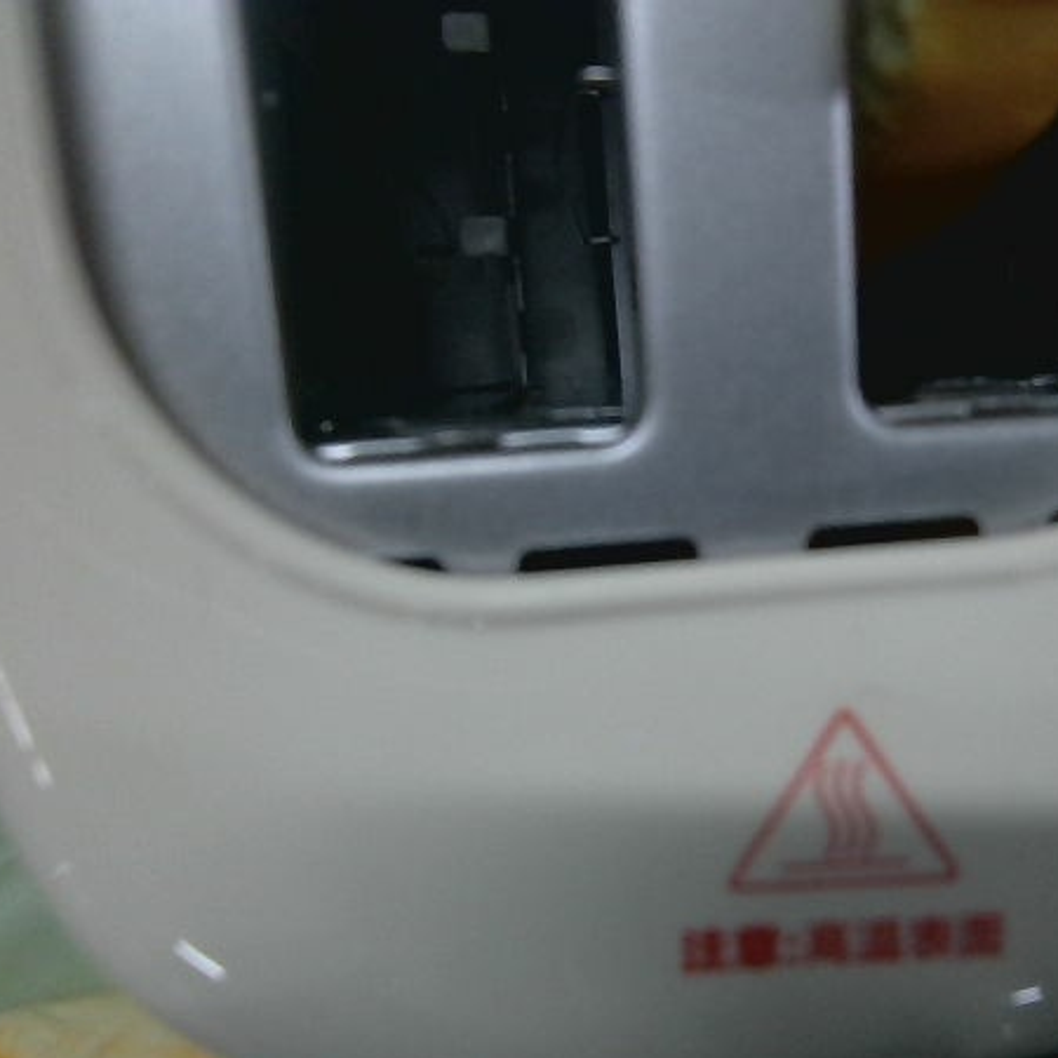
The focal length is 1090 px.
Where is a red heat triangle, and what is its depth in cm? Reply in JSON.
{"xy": [842, 802], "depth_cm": 8.2}
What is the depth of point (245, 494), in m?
0.078
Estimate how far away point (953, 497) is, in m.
0.083
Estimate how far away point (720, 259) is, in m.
0.080
